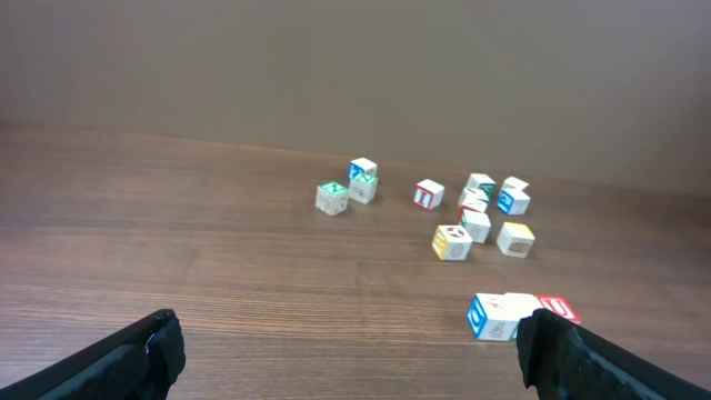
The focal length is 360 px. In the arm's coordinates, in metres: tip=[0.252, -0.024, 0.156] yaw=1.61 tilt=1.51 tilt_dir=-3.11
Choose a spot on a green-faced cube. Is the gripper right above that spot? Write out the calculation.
Green-faced cube: at (331, 193)
Spot straight below the gripper: below the image
Gap right in the image: about -0.006 m
Gap up in the image: about 0.325 m
Image right, in the arm's axes = (cos(yaw), sin(yaw)) = (cos(1.61), sin(1.61)) = (-0.039, 0.999)
Image up, in the arm's axes = (-sin(yaw), cos(yaw)) = (-0.999, -0.039)
Move = gap right * image right + gap up * image up = -0.006 * (-0.039, 0.999) + 0.325 * (-0.999, -0.039) = (-0.324, -0.019) m
Goal = tip + move = (0.252, -0.024) + (-0.324, -0.019) = (-0.072, -0.043) m
Length of the move = sqrt((-0.324)^2 + (-0.019)^2) = 0.325 m
Lined up (within 0.02 m)? 0.325 >= 0.02, so no
